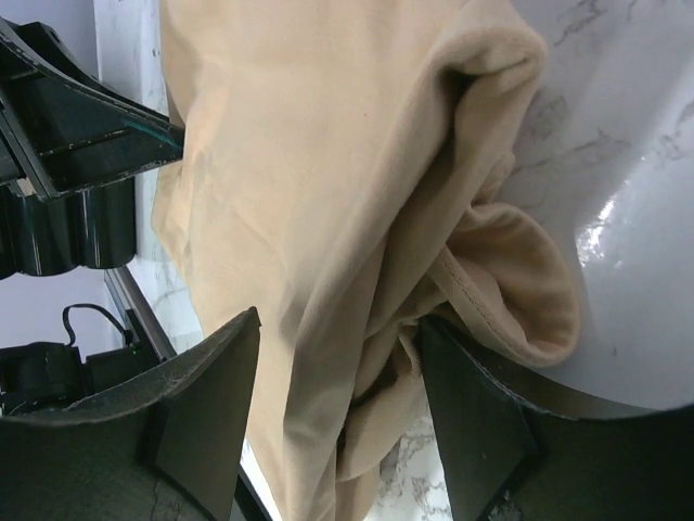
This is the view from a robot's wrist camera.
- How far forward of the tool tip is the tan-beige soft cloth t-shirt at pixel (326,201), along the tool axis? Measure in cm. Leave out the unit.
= 2.8
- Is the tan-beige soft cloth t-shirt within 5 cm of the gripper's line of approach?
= yes
